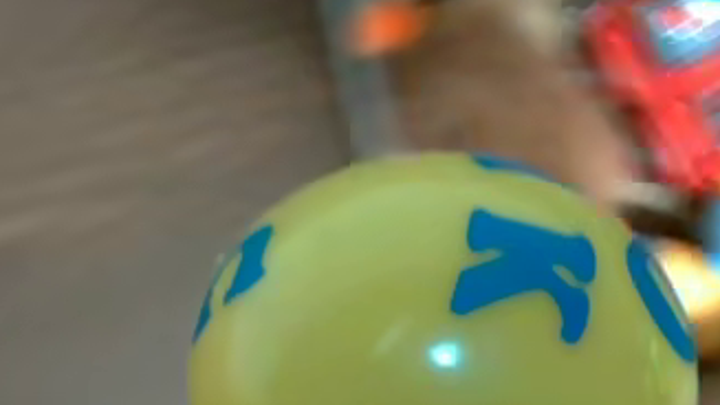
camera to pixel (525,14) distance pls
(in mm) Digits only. 321
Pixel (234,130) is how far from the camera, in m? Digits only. 0.339
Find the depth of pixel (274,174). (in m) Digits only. 0.338
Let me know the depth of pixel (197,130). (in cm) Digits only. 33.9
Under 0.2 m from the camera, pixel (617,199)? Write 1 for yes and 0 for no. 0
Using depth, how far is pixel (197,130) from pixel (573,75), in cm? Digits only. 17.6
